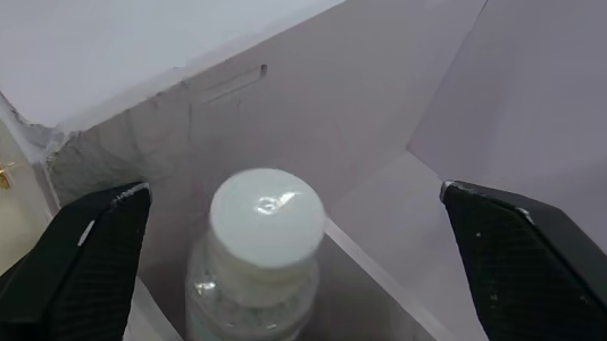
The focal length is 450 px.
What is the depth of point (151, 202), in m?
0.11
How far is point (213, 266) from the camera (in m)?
0.09
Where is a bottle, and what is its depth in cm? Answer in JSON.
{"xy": [251, 271], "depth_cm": 8.3}
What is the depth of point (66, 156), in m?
0.08
